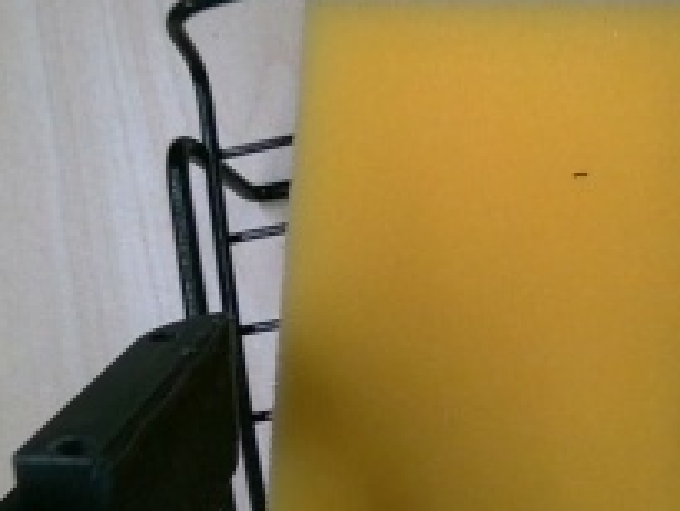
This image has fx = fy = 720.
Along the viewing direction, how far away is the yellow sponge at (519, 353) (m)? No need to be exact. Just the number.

0.10

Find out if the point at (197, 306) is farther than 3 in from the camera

yes

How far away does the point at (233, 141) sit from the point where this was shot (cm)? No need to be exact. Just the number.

18

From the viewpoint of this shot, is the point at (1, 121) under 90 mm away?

no

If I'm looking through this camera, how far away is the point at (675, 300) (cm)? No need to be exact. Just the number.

10

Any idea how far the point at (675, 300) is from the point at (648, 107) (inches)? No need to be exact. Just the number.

1

